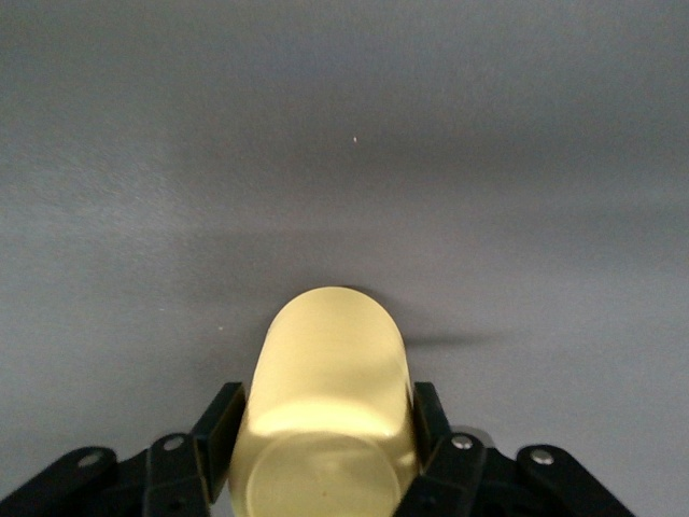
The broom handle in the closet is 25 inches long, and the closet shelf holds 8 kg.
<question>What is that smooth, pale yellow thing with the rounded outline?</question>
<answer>It looks like a yellow cup</answer>
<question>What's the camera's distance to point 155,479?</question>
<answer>9.4 centimetres</answer>
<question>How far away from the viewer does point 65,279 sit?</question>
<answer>19.8 centimetres</answer>
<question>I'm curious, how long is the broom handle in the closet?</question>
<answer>25 inches</answer>
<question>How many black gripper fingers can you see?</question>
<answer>Two</answer>
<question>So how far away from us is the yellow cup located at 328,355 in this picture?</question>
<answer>15.4 centimetres</answer>
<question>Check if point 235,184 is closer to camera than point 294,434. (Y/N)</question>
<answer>N</answer>
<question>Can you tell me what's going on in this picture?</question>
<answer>A pale yellow, rounded object that looks like a cup is positioned between two black gripper fingers at the bottom of the view. Behind it is a plain grey surface with soft shadows and a few tiny specks. Nothing else seems to be lying around.</answer>
